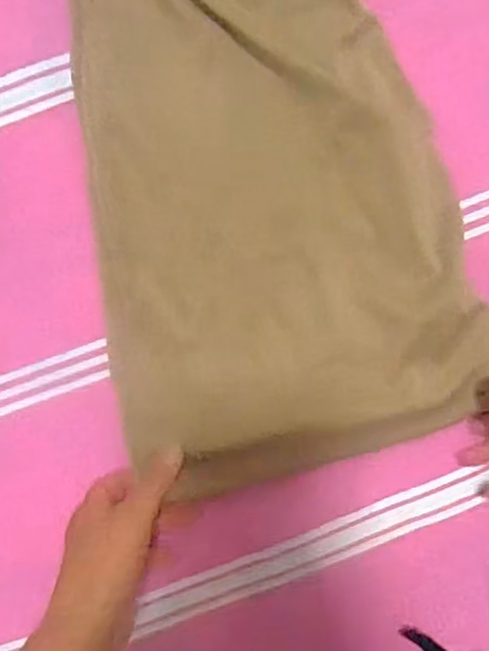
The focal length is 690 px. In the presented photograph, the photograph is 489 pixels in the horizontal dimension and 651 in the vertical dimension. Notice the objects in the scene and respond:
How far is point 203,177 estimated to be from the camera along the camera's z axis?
0.455 metres

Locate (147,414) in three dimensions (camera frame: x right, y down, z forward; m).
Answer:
(-0.063, 0.058, 0.452)

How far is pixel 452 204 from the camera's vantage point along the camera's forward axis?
0.450m

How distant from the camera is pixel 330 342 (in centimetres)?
46.0

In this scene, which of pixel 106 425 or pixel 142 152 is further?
pixel 106 425

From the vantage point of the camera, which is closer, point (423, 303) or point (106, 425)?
point (423, 303)

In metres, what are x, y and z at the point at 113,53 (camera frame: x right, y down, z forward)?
(-0.081, -0.169, 0.438)

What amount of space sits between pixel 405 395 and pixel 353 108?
19.0 cm

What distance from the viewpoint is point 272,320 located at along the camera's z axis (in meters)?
0.462

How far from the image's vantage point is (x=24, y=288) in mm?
483

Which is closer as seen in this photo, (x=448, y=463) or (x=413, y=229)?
(x=413, y=229)

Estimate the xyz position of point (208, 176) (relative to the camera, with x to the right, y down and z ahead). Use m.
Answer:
(-0.023, -0.097, 0.456)

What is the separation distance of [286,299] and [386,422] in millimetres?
106

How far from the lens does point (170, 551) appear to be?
48.8 cm

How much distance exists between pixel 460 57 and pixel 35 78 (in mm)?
290

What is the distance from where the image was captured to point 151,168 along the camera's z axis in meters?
0.448

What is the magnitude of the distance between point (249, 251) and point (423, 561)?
0.839ft

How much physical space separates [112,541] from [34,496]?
0.116m

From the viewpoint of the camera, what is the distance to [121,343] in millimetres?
455

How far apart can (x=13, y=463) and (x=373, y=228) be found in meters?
0.296

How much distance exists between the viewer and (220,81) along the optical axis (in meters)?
0.451
